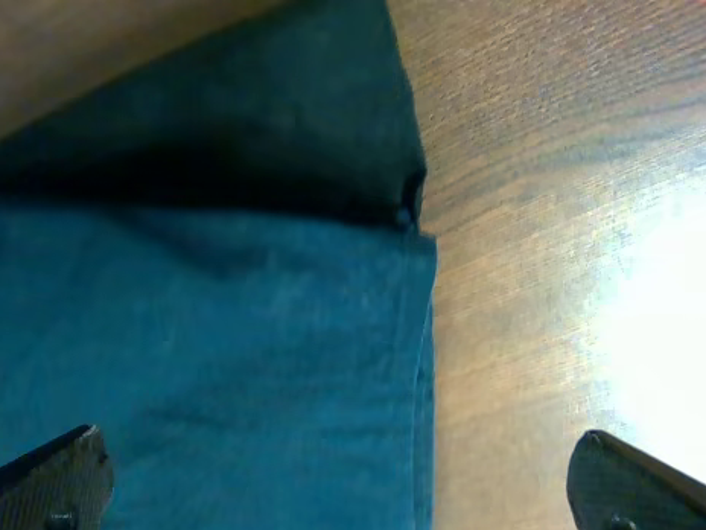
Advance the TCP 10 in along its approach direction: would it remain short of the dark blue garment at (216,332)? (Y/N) N.
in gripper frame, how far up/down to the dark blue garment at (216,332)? 2.7 in down.
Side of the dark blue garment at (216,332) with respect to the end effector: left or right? Left.
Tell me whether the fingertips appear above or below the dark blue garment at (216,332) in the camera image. Below.
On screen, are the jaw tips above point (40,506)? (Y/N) Y.
